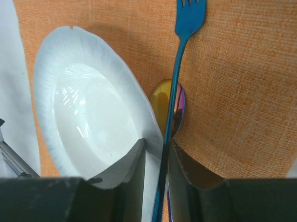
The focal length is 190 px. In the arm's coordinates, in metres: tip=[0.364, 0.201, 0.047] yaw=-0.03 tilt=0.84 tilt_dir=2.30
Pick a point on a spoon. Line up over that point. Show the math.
Spoon: at (160, 99)
Spot straight below the gripper: (156, 143)
Offset right in the picture ≈ -0.011 m, ignoring height (the point only appears right of the landing spot because of the viewpoint)
Offset up in the picture ≈ 0.031 m
Picture right, in the arm's axes = (cos(yaw), sin(yaw)) = (cos(-0.03), sin(-0.03)) = (1.000, -0.030)
Picture up, in the arm's axes = (-sin(yaw), cos(yaw)) = (0.030, 1.000)
Move = offset right × picture right + offset up × picture up = -0.011 × (1.000, -0.030) + 0.031 × (0.030, 1.000) = (-0.010, 0.031) m
Target = tip + move = (0.364, 0.201) + (-0.010, 0.031) = (0.354, 0.232) m
Length of the move = √((-0.010)² + 0.031²) = 0.033 m
Lined up before the move (within 0.02 m)? 0.033 ≥ 0.02, so no
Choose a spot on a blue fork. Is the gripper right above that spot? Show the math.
Blue fork: at (189, 14)
Spot straight below the gripper: (156, 143)
Offset right in the picture ≈ 0.014 m
Offset up in the picture ≈ 0.090 m
Picture right, in the arm's axes = (cos(yaw), sin(yaw)) = (cos(-0.03), sin(-0.03)) = (1.000, -0.030)
Picture up, in the arm's axes = (-sin(yaw), cos(yaw)) = (0.030, 1.000)
Move = offset right × picture right + offset up × picture up = 0.014 × (1.000, -0.030) + 0.090 × (0.030, 1.000) = (0.017, 0.090) m
Target = tip + move = (0.364, 0.201) + (0.017, 0.090) = (0.381, 0.291) m
Length of the move = √(0.017² + 0.090²) = 0.092 m
Lined up (within 0.02 m)? 0.092 ≥ 0.02, so no
